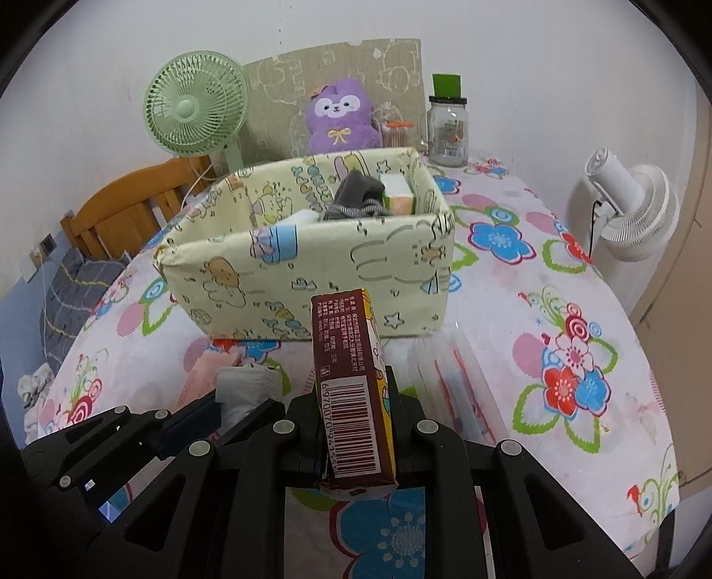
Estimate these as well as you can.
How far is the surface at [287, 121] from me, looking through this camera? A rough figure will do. 53 centimetres
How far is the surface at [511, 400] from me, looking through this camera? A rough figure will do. 15 centimetres
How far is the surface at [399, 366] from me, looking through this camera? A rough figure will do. 18 centimetres
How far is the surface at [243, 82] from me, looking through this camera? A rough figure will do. 32 centimetres
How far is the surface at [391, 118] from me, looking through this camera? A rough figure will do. 51 centimetres
